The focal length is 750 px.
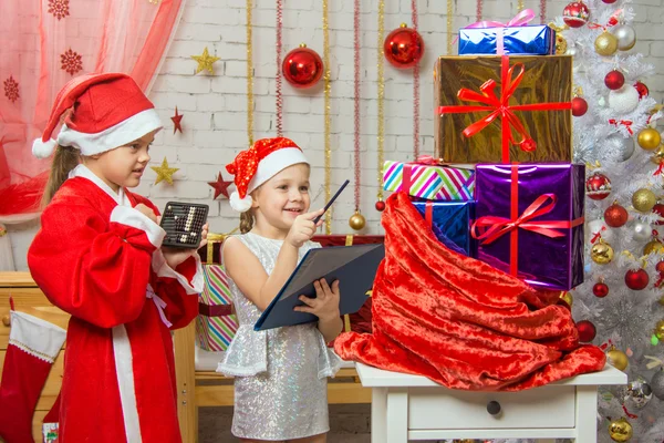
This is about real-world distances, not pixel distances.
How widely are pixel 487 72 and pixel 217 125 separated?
2.01 metres

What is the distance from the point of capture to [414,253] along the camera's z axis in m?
1.48

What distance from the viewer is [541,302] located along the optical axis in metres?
1.46

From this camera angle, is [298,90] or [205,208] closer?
[205,208]

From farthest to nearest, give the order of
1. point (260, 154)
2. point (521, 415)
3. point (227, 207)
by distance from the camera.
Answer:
1. point (227, 207)
2. point (260, 154)
3. point (521, 415)

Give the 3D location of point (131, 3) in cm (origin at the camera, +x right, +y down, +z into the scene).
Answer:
(-86, -93, 323)

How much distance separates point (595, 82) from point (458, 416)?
6.12ft

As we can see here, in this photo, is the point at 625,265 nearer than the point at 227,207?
Yes

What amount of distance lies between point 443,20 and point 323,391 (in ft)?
6.83

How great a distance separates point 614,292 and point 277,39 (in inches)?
71.7

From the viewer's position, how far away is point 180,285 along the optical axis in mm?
1952

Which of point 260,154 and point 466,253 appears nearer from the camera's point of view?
point 466,253

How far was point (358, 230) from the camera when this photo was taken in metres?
3.48

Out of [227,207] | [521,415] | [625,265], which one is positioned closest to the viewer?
[521,415]

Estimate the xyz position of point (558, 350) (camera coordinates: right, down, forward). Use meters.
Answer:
(0.43, 0.25, 1.43)

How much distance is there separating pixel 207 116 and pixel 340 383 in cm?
134

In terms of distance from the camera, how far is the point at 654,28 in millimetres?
3590

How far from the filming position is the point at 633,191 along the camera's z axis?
2887 millimetres

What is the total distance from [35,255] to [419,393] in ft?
3.04

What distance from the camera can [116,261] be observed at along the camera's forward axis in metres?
1.70

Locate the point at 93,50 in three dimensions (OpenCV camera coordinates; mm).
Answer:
(-1033, -741, 3254)

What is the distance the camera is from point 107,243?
1688mm

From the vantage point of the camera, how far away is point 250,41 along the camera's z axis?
3406 mm
